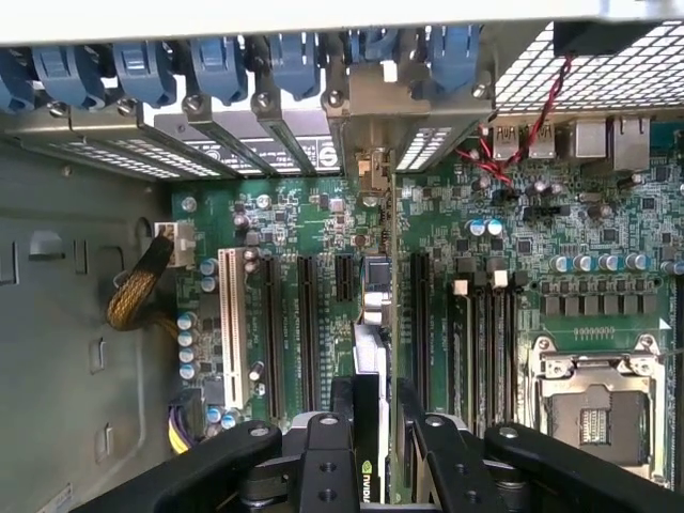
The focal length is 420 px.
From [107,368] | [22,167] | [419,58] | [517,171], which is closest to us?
[419,58]

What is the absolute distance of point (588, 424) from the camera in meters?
0.23

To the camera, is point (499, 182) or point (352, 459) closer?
point (352, 459)

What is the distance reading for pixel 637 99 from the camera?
0.572 ft

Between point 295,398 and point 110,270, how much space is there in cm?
11.6

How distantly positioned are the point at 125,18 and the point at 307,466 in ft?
0.31

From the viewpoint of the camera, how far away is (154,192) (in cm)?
22.6

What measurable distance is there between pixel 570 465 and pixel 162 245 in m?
0.17

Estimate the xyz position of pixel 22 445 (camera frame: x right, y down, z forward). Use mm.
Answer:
(-106, 61, 138)

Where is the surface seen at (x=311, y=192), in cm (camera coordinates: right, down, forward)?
(-1.7, -3.7, 22.8)

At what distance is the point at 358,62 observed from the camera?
11.6 cm

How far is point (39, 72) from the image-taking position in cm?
10.7

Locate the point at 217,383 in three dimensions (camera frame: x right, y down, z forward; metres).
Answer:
(-0.069, 0.067, 0.231)

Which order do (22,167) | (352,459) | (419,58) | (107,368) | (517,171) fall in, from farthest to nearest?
(517,171) → (107,368) → (22,167) → (419,58) → (352,459)

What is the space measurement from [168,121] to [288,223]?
0.11 meters

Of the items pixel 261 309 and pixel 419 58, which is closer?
pixel 419 58

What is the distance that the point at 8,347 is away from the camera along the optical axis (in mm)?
133

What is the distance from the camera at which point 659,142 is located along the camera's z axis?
0.712 ft

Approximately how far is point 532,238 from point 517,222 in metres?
0.01

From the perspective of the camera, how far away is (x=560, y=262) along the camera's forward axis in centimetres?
21.9

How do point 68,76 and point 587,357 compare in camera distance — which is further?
point 587,357

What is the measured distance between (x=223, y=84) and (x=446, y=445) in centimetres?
10.5

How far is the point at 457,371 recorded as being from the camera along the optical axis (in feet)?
0.76
